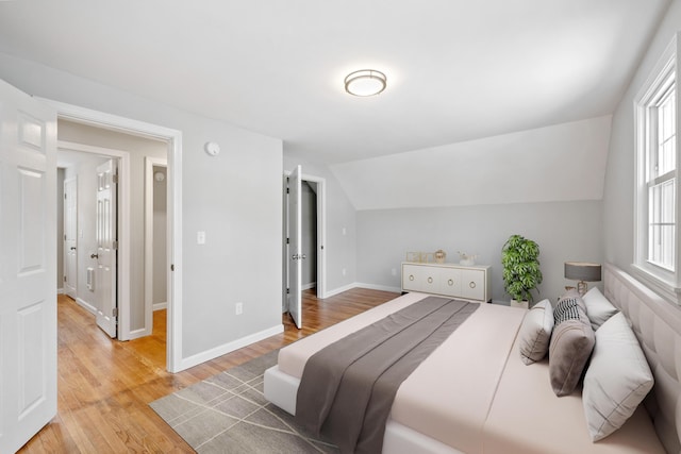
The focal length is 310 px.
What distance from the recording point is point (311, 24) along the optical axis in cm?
168

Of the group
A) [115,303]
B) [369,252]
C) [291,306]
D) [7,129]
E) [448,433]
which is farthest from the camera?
[369,252]

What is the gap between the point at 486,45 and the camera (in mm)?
1884

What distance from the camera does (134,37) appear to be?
179 cm

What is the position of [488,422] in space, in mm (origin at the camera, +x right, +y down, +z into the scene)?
(643, 849, 1323)

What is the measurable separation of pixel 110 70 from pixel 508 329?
3.50m

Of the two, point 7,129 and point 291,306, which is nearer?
point 7,129

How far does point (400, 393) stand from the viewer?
5.10ft

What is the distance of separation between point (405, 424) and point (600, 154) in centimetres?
386

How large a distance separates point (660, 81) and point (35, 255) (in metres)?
3.93

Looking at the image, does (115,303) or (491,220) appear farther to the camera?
(491,220)

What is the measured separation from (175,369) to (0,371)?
1.24m

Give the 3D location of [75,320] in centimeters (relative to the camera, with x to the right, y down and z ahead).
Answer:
(-361, 127, 416)

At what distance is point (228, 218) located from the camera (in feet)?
10.6

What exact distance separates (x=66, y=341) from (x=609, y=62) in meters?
5.65

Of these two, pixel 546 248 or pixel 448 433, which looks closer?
pixel 448 433

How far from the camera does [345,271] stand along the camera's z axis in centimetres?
619

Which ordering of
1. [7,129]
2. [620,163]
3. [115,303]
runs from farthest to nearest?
[115,303]
[620,163]
[7,129]

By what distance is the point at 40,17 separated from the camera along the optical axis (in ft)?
5.31

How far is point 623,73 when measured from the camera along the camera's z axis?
2283 mm

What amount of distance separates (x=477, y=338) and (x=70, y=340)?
14.0 ft

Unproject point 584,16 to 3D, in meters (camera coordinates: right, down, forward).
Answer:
(1.30, -1.12, 1.63)

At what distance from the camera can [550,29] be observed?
1.73 metres
